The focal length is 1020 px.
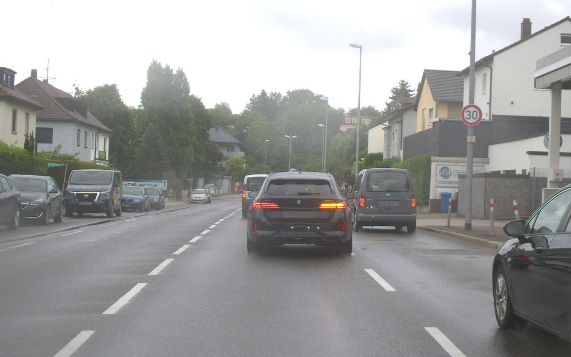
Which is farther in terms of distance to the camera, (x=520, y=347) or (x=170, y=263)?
(x=170, y=263)

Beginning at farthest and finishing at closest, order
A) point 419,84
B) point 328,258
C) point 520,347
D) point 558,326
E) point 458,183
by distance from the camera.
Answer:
point 458,183 > point 419,84 > point 328,258 > point 520,347 > point 558,326

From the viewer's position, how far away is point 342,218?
17184 mm

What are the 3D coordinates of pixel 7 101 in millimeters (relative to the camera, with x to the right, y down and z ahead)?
(-17045, -4502, 63024)

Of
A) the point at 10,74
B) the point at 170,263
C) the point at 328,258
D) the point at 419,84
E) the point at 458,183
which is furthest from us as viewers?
the point at 10,74

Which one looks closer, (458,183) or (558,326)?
(558,326)

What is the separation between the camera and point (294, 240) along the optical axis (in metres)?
17.2

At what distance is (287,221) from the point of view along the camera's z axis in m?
17.2

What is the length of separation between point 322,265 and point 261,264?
1058mm

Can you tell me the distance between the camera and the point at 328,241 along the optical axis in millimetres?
17067

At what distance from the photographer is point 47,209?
98.7ft

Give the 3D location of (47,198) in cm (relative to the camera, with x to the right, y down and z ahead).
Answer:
(-703, 71, 3035)

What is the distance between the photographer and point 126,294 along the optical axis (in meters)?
12.1

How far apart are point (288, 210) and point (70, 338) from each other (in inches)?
337

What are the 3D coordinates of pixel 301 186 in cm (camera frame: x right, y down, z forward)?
(29, 19, 1718)

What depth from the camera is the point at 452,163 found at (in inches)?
2100

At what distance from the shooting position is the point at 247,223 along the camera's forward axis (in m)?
17.2

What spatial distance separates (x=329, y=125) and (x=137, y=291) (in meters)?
6.04

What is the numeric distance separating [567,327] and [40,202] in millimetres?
24066

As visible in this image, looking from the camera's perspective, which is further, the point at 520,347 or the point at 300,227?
the point at 300,227

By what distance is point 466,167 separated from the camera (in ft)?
175

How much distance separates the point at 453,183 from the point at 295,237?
3712 centimetres

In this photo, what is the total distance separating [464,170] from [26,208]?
30.8m
